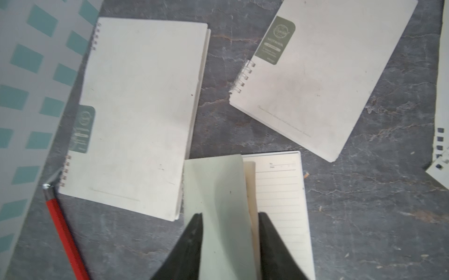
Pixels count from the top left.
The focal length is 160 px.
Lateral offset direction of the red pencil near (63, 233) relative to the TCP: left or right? left
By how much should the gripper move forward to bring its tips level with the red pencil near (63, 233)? 0.08m
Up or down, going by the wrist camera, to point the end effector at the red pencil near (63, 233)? down
